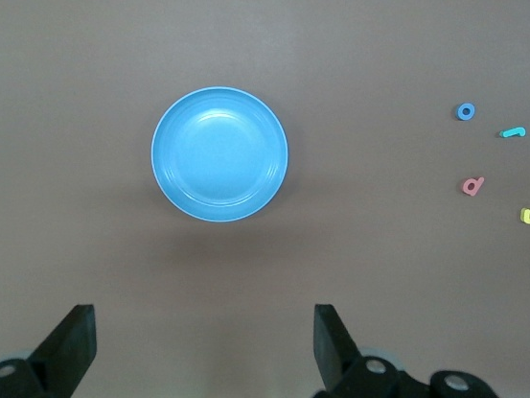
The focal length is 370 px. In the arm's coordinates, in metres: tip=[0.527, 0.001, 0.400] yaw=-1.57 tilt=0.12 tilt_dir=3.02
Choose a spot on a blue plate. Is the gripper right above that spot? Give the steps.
Blue plate: pixel (218, 154)
Spot straight below the gripper: (225, 157)
Gap right in the picture ≈ -0.010 m
Gap up in the picture ≈ 0.005 m
Picture right, in the arm's axes = (cos(yaw), sin(yaw)) = (cos(-1.57), sin(-1.57)) = (0.001, -1.000)
Picture up, in the arm's axes = (-sin(yaw), cos(yaw)) = (1.000, 0.001)
Move = gap right × picture right + gap up × picture up = -0.010 × (0.001, -1.000) + 0.005 × (1.000, 0.001) = (0.005, 0.010) m
Goal = tip + move = (0.527, 0.001) + (0.005, 0.010) = (0.532, 0.011) m
Length of the move = √(0.005² + 0.010²) = 0.011 m
Lined up (within 0.02 m)? 0.011 < 0.02, so yes
